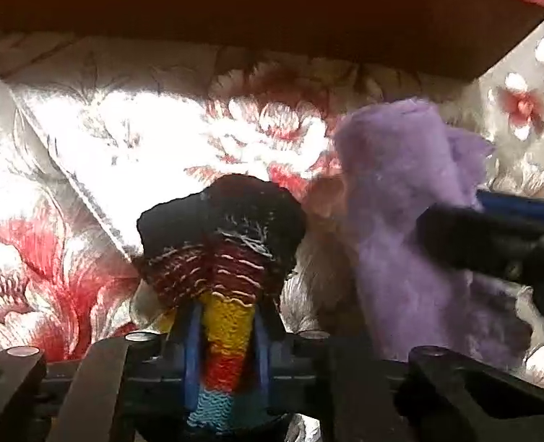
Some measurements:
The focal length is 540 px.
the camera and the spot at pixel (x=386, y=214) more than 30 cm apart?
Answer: Nope.
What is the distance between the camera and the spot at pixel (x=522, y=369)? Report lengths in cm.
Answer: 22.2
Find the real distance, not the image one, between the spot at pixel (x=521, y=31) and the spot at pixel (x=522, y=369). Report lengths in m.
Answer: 0.152
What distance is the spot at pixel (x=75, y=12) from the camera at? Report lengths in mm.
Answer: 197
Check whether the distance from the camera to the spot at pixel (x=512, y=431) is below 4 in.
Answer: Yep.
